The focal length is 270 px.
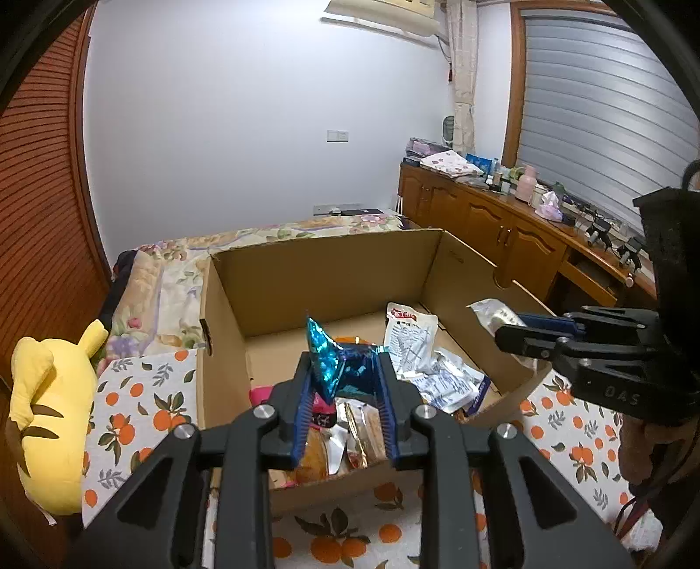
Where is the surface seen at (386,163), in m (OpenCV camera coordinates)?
(0.323, -1.072, 2.079)

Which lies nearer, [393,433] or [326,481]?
[393,433]

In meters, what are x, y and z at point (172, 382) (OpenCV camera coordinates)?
(-0.209, 0.110, 0.257)

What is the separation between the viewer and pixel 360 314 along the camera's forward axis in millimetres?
385

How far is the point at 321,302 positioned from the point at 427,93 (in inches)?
92.66

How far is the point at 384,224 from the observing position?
56.06 inches

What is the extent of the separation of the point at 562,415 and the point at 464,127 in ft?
6.85

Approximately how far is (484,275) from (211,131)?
6.208 feet

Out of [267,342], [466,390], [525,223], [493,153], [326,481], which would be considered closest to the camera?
[326,481]

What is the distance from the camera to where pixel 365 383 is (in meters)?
0.11

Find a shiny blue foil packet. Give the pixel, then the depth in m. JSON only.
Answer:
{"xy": [337, 363], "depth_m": 0.102}

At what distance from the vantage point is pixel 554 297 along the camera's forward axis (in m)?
1.18

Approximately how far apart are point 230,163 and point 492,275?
188.0cm

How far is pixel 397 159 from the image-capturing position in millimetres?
2093

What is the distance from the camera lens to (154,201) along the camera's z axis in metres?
1.50

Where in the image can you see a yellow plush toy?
[47, 420]

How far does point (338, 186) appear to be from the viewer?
2053mm

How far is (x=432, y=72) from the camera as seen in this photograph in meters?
1.68

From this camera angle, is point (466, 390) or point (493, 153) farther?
point (493, 153)
